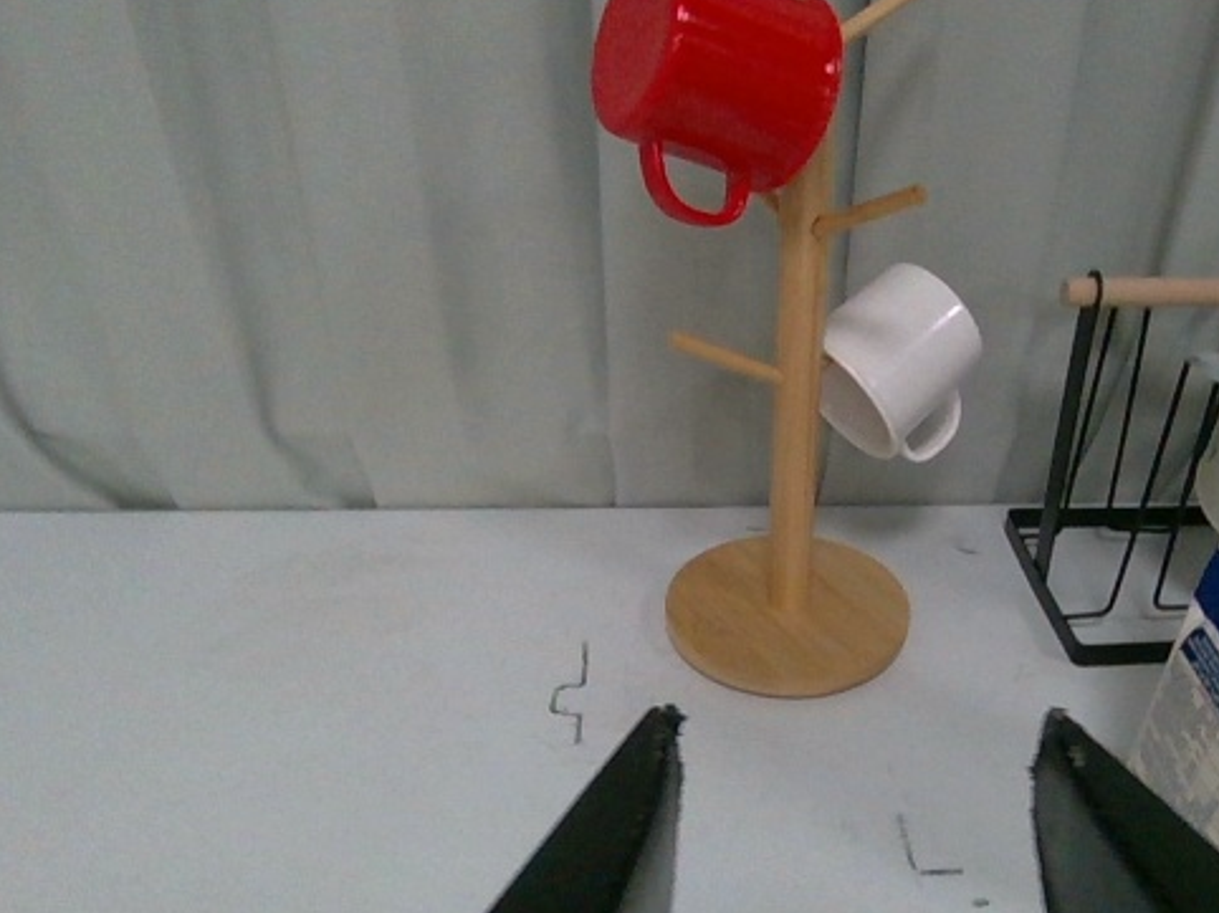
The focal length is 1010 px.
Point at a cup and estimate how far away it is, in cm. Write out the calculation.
Pixel: (901, 342)
Edge pixels: (868, 454), (925, 268)
Size in pixels = sqrt((925 - 868)^2 + (454 - 268)^2) = 195 px
Physical size: about 9.2 cm
Depth = focal length * physical size / size in pixels = 1010 * 9.2 / 195 = 47.7 cm
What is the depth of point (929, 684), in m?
0.488
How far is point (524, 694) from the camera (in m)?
0.477
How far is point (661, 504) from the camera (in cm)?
61.6
